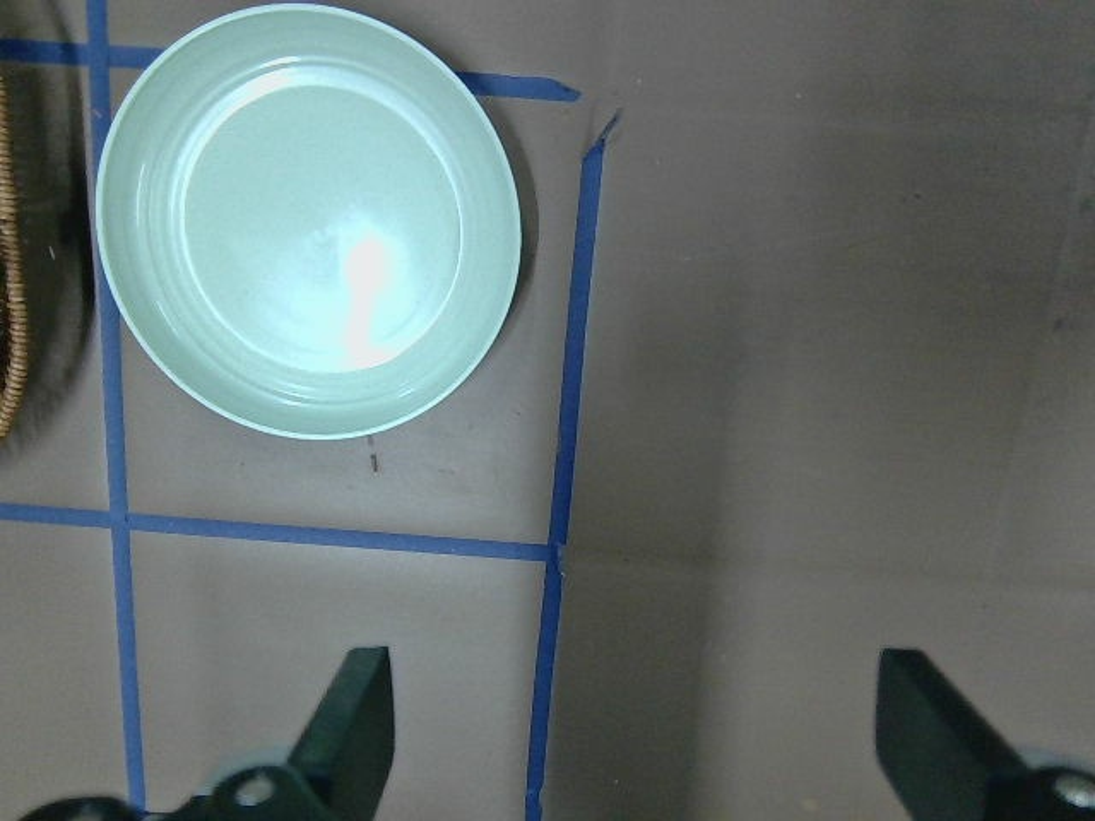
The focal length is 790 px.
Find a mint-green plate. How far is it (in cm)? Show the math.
Location: (310, 223)
Endpoints: (123, 314), (492, 129)
Apparent size = sqrt((492 - 123)^2 + (314 - 129)^2) = 413 px
Real size ≈ 19.8 cm
Distance from the camera = focal length * real size / apparent size = 790 * 19.8 / 413 = 37.9 cm
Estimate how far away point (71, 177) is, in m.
0.389
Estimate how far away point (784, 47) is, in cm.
37.7
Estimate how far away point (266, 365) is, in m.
0.404
